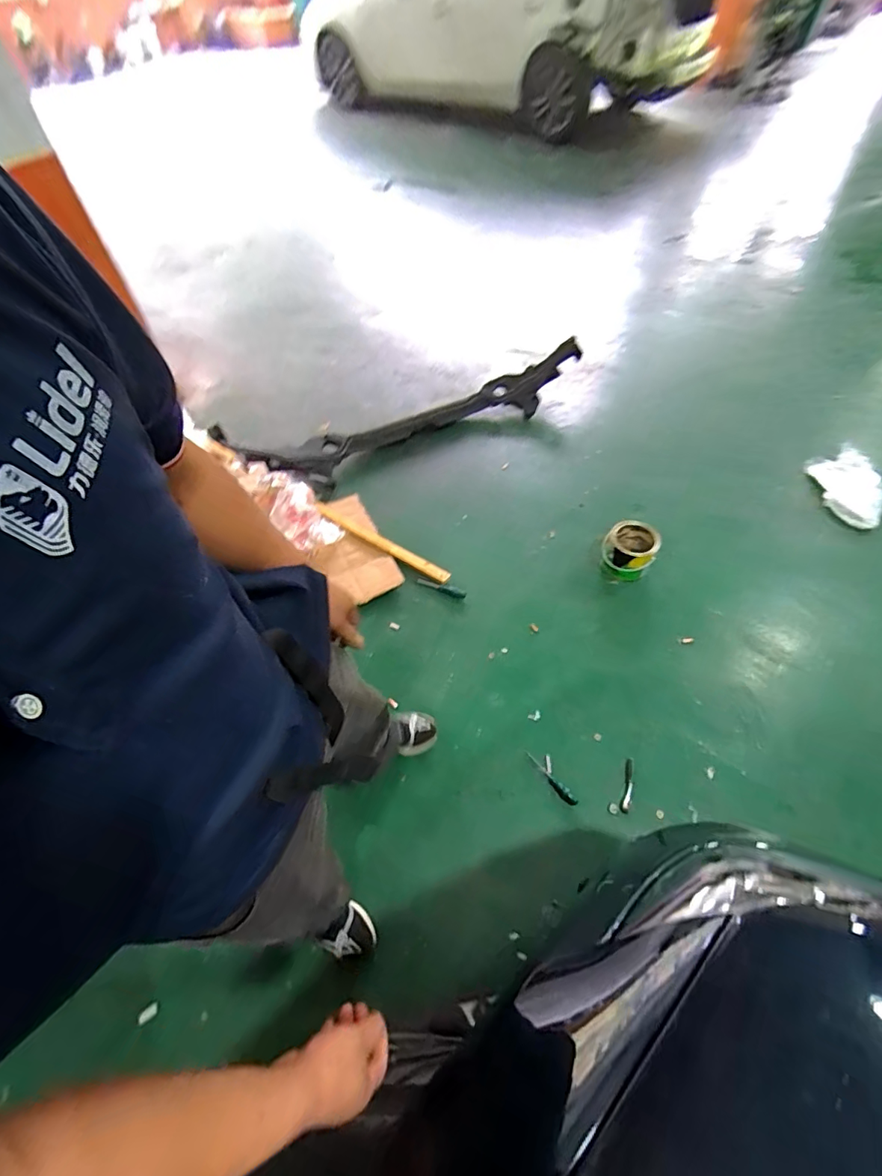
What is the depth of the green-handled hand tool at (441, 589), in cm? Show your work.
Edge pixels: (416, 578), (465, 598)
True size across the line of sight ~ 18.8 cm
Size in pixels = sqrt((465 - 416)**2 + (598 - 578)**2) = 53 px
Focal length ~ 490 px
Distance from the camera = focal length * true size / size in pixels = 490 * 18.8 / 53 = 173.8 cm
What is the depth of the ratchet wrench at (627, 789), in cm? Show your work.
Edge pixels: (631, 759), (624, 814)
True size across the line of sight ~ 14.9 cm
Size in pixels = sqrt((631 - 624)**2 + (814 - 759)**2) = 55 px
Distance from the camera = focal length * true size / size in pixels = 490 * 14.9 / 55 = 132.7 cm
